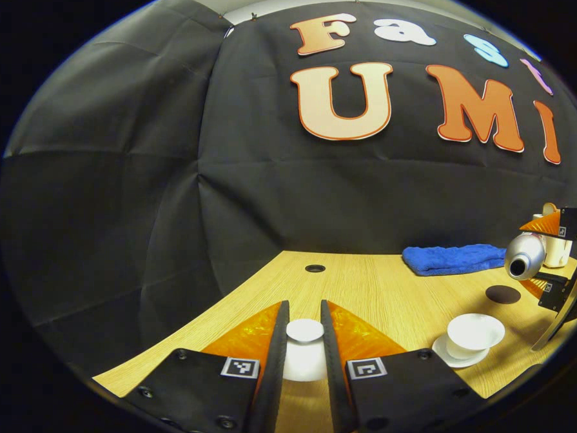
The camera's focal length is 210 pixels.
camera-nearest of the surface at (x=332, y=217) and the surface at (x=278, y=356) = surface at (x=278, y=356)
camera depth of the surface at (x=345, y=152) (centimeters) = 58.1
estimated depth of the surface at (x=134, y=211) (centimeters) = 40.7
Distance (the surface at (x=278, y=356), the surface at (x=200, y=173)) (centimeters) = 68.4
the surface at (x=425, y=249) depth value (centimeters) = 54.5
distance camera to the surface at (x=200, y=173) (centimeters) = 64.5
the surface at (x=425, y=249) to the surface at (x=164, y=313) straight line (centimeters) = 82.5
